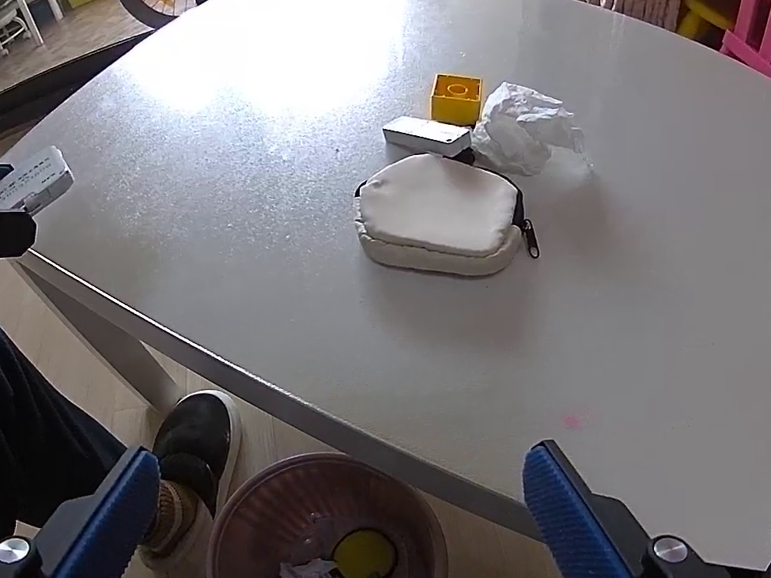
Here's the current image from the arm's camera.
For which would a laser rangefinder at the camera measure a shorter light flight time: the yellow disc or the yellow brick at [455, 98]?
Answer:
The yellow brick.
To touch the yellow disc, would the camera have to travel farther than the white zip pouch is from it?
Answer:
Yes.
